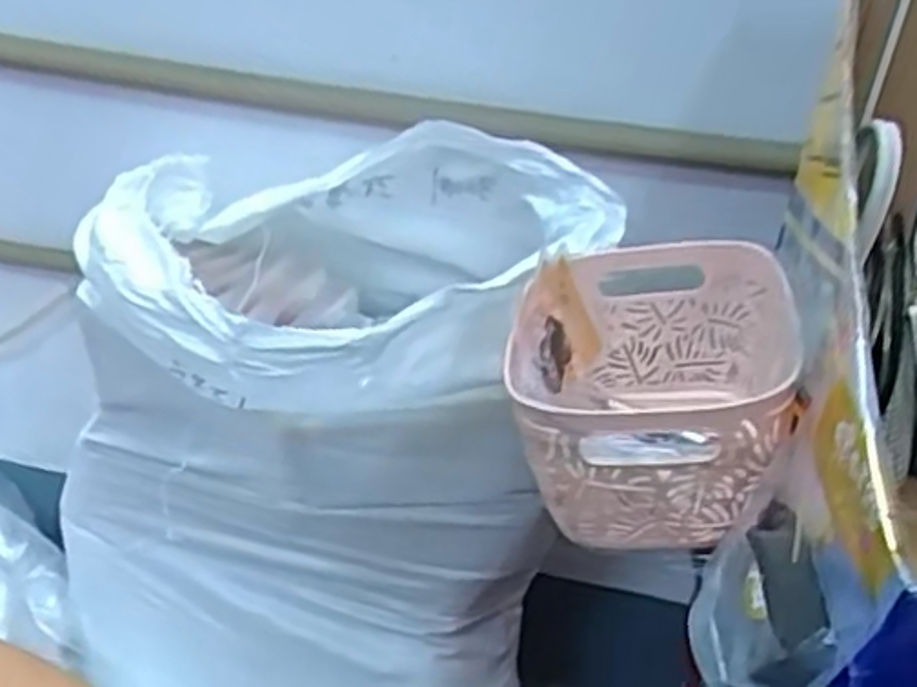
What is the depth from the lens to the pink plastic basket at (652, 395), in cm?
67.8
